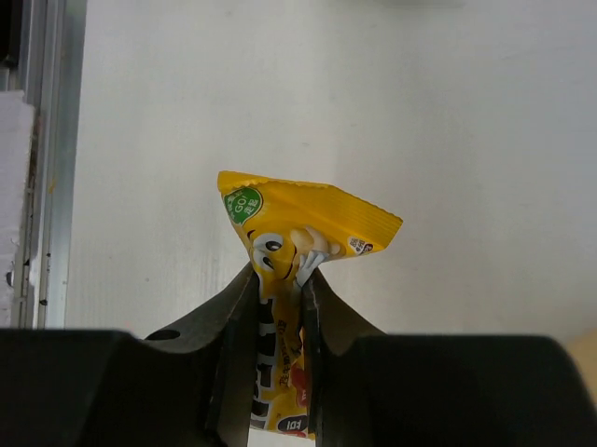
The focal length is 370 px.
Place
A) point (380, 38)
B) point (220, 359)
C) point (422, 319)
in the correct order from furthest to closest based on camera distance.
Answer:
1. point (380, 38)
2. point (422, 319)
3. point (220, 359)

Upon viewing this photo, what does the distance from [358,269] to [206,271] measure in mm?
124

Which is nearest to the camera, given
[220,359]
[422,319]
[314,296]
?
[220,359]

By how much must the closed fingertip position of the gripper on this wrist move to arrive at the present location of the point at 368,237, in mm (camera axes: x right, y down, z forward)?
(29, -14, -30)

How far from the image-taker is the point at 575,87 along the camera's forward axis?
0.992ft

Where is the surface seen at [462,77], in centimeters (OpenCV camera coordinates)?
(13.8, -12.8, 30.7)

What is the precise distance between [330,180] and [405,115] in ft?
0.276

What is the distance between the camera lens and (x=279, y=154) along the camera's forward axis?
0.306 meters

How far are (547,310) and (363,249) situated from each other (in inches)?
9.80

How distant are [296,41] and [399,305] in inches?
9.46

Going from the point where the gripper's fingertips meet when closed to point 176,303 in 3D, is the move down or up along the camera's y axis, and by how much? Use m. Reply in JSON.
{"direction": "down", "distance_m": 0.044}

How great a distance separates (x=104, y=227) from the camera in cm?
30.6

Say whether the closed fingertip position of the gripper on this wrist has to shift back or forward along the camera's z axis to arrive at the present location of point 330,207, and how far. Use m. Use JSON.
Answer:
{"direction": "back", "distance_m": 0.032}

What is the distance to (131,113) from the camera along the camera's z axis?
1.029 ft

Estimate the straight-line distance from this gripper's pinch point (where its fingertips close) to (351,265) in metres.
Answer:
0.154

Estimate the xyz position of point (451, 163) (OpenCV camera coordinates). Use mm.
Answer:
(126, -54, 300)

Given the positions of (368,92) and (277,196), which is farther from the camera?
(368,92)

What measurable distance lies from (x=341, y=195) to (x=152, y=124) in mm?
252

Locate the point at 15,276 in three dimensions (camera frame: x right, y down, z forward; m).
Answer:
(-0.237, 0.039, 0.301)

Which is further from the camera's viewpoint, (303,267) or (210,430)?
(303,267)

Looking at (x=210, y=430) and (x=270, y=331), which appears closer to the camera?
(x=210, y=430)

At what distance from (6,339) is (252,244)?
0.084m

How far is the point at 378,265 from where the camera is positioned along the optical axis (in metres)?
0.295

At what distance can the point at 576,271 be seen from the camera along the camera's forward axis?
0.288 metres

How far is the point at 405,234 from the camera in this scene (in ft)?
0.972

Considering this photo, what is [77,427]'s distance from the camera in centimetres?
2.9

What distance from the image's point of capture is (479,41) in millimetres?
309
